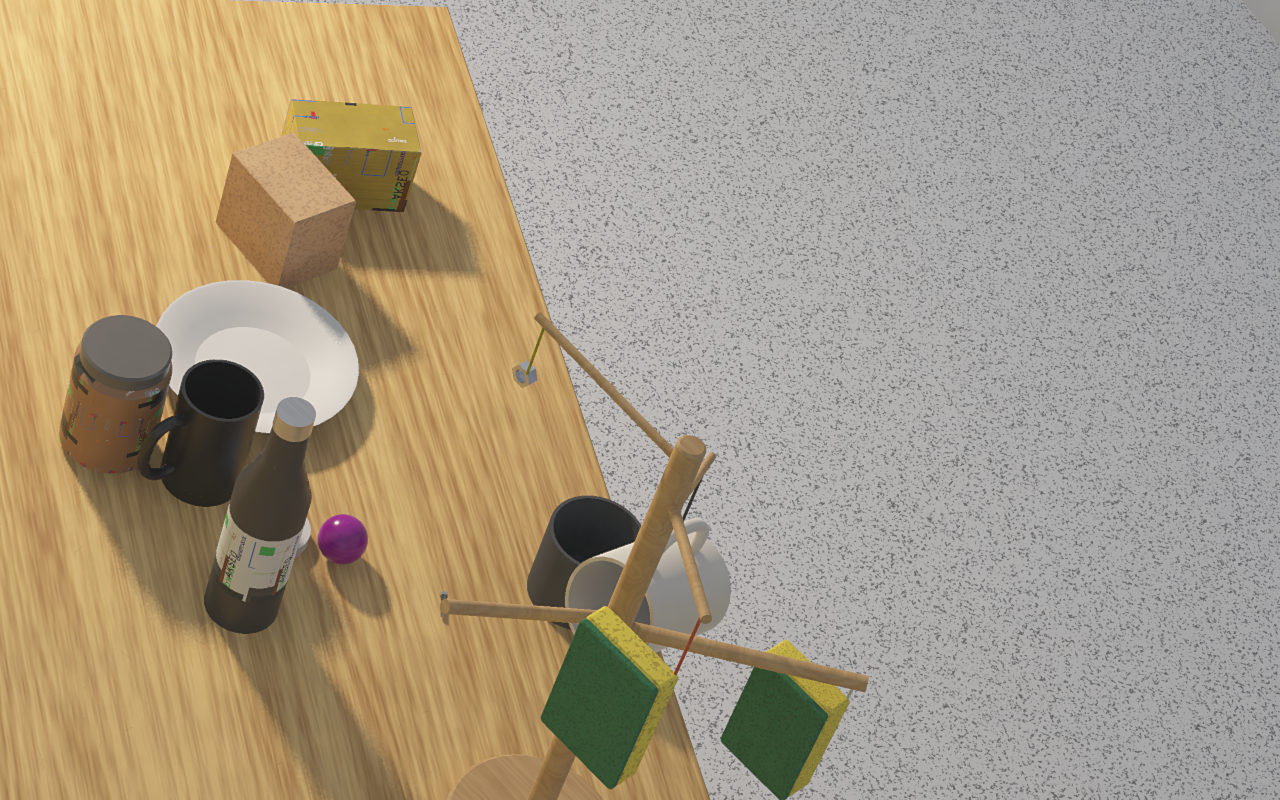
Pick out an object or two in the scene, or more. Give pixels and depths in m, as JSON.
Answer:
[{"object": "jar", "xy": [115, 392], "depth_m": 2.500}, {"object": "sponge", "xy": [783, 725], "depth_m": 2.290}]

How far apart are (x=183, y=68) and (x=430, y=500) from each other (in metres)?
0.54

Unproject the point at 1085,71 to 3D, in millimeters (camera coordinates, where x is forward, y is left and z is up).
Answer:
(4862, -685, 505)

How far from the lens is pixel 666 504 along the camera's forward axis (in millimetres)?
2150

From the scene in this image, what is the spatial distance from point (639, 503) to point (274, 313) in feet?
4.32

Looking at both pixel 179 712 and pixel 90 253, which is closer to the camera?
pixel 179 712

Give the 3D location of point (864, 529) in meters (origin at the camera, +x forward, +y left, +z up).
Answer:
(4.068, -0.289, -0.167)

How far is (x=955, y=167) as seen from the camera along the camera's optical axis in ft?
15.15

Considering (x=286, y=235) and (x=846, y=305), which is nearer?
(x=286, y=235)

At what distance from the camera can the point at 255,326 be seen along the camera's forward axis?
107.17 inches

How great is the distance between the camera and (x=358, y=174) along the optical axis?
9.276 feet

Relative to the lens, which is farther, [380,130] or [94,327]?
[380,130]

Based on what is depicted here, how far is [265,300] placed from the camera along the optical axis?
2.73 meters

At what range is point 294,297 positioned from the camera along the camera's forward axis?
2735mm

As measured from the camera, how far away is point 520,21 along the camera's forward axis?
4.57 m

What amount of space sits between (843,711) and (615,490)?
1732mm

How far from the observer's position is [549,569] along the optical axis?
2565 mm

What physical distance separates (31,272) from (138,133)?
21.2 centimetres
